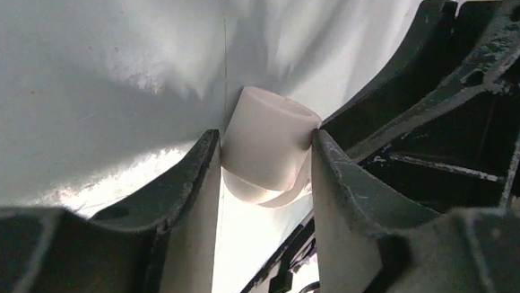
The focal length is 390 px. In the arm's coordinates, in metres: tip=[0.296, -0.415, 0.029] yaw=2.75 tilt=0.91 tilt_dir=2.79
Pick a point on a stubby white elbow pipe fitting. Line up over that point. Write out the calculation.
Stubby white elbow pipe fitting: pixel (268, 134)
Where the gripper would land: (268, 135)
Gap right in the image ≈ -0.003 m
Gap up in the image ≈ 0.008 m
Image right, in the arm's axes = (cos(yaw), sin(yaw)) = (cos(2.75), sin(2.75)) = (-0.924, 0.382)
Image up, in the arm's axes = (-sin(yaw), cos(yaw)) = (-0.382, -0.924)
Move = gap right × image right + gap up × image up = -0.003 × (-0.924, 0.382) + 0.008 × (-0.382, -0.924) = (0.000, -0.009) m
New position = tip + move = (0.296, -0.415) + (0.000, -0.009) = (0.296, -0.424) m
Distance to move = √(0.000² + (-0.009)²) = 0.009 m
Lined up before moving (within 0.02 m)? 0.009 < 0.02, so yes
